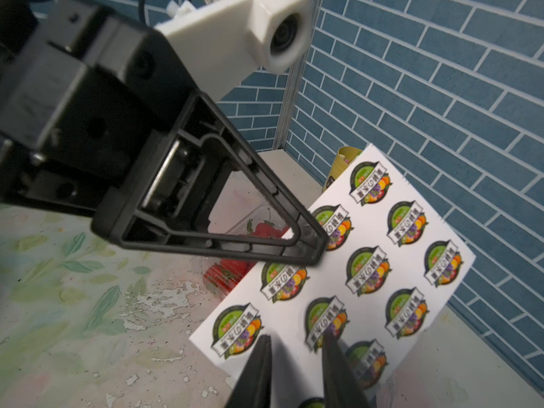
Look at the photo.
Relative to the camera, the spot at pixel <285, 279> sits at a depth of 10.8 cm.
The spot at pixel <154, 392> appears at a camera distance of 29.7 cm.
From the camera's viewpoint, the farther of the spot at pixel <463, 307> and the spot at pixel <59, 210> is the spot at pixel <463, 307>.
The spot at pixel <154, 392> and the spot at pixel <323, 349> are 32.3 cm apart.
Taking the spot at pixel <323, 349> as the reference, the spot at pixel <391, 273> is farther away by 2.1 cm.
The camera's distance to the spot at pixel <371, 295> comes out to 10.1 cm.
